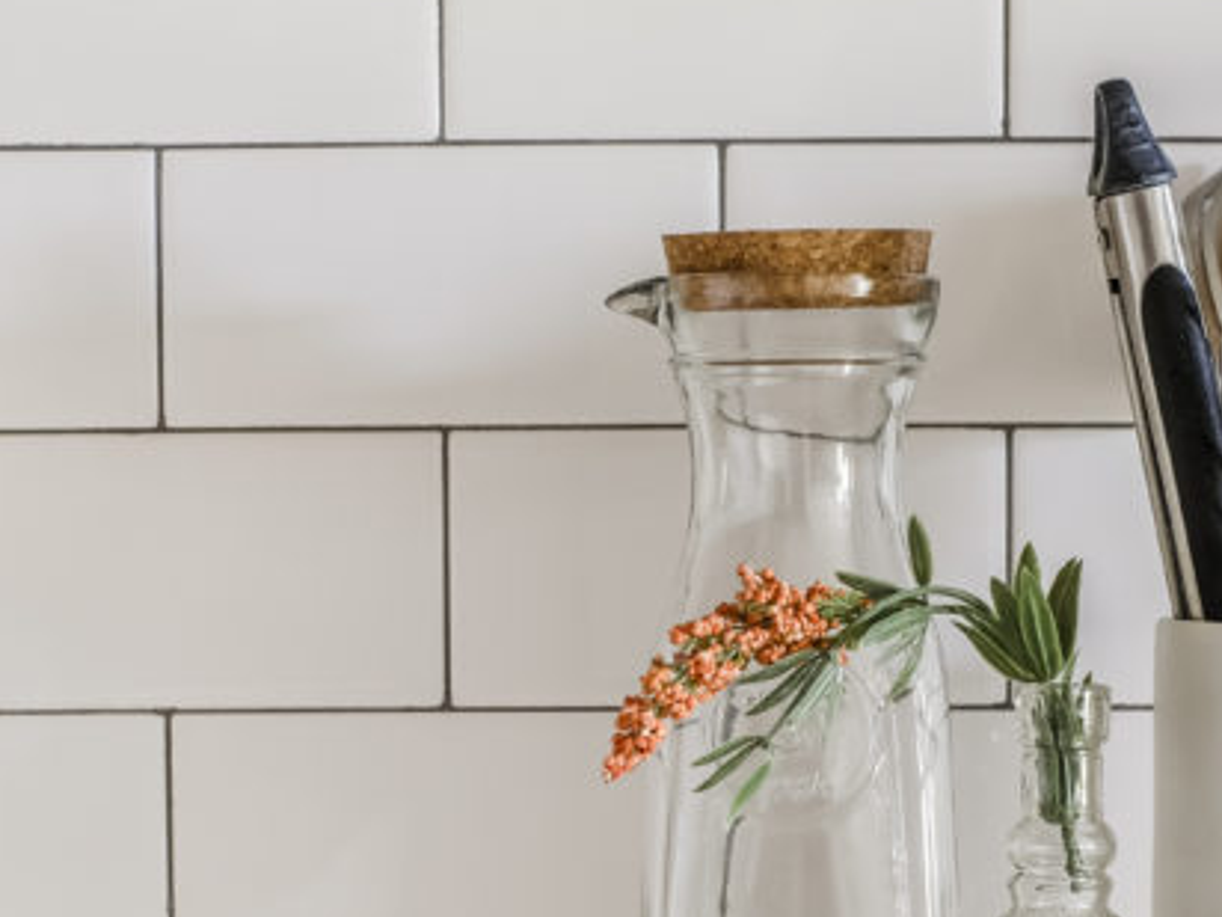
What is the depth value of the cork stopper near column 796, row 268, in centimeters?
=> 104.7 centimetres
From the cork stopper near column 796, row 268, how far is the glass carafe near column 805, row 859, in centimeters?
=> 15.0 centimetres
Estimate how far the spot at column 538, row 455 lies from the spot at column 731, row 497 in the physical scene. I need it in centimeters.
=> 10.2 centimetres
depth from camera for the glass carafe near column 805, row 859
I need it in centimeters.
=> 106.2 centimetres
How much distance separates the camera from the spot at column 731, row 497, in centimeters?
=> 107.0 centimetres
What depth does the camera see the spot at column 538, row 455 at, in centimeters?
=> 115.5 centimetres
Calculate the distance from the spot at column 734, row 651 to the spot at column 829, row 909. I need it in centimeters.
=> 8.2 centimetres
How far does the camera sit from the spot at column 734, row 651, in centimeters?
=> 101.8 centimetres
